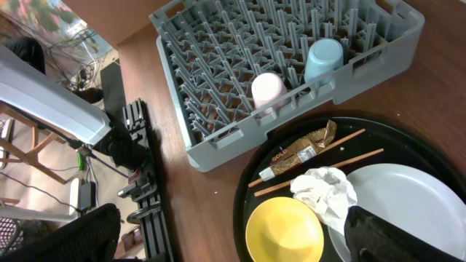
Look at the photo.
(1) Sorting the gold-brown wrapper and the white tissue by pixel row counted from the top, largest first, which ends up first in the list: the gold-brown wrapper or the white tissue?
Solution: The white tissue.
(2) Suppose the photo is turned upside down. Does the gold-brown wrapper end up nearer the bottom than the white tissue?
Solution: Yes.
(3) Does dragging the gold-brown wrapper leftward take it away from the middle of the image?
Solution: No.
